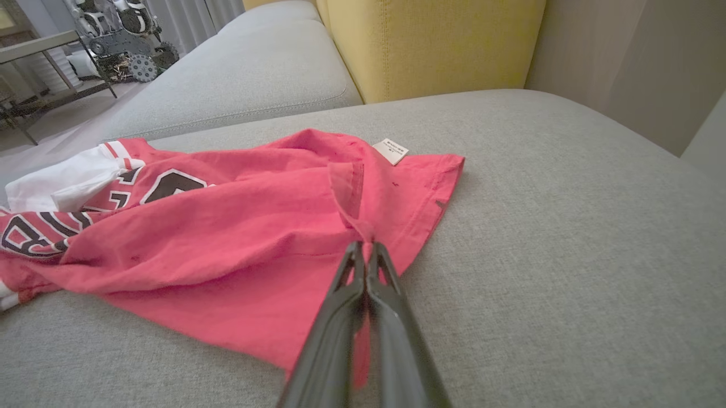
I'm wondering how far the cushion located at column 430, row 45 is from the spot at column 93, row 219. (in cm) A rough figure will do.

50 cm

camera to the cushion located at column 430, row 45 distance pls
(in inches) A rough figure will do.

18 in

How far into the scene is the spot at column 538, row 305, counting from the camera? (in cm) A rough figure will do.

16 cm

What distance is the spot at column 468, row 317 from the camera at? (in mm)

155 mm

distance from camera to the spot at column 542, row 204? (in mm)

208 mm

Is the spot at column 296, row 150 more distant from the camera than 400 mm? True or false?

False

